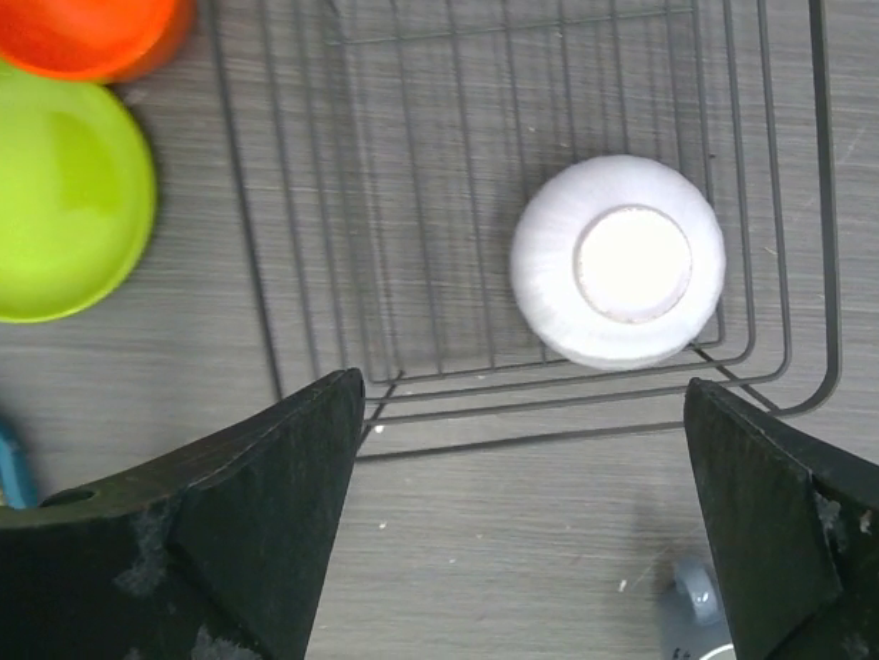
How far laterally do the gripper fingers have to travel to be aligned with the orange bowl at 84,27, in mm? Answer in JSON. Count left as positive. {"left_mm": 235}
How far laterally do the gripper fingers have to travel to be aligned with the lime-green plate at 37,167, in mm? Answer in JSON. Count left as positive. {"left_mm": 282}
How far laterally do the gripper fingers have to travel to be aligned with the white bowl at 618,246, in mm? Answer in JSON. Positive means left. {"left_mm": -43}
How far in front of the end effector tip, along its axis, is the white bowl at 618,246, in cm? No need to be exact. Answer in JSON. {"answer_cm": 13}
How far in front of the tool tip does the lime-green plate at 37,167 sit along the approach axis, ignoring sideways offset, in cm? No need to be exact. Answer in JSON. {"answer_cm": 21}
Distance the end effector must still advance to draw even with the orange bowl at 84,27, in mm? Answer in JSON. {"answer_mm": 243}
